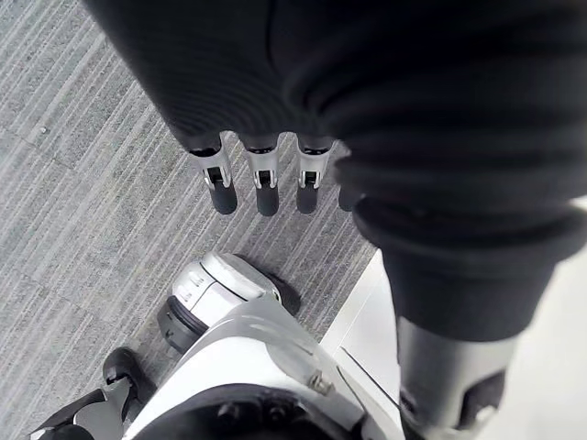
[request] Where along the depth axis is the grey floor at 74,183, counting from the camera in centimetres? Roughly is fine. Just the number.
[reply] 52
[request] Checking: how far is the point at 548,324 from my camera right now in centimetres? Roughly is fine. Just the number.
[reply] 24
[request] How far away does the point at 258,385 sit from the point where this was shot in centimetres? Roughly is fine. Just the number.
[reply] 8
